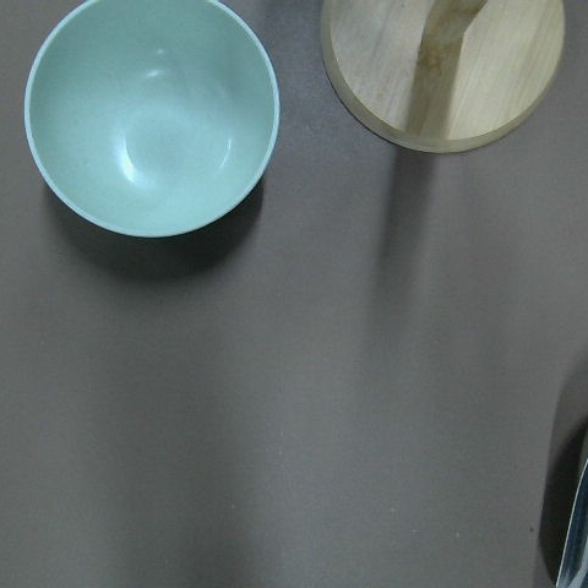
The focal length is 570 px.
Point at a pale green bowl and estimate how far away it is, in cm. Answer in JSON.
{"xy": [153, 98], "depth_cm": 34.3}
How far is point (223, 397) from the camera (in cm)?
35.1
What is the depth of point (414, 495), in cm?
35.0
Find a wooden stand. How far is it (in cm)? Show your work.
Location: (441, 76)
Endpoints: (330, 75), (554, 75)
Size in pixels = 554 - 330 = 224 px
True size: about 13.5 cm
Distance from the camera = focal length * true size / size in pixels = 570 * 13.5 / 224 = 34.4 cm
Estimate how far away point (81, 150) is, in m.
0.328
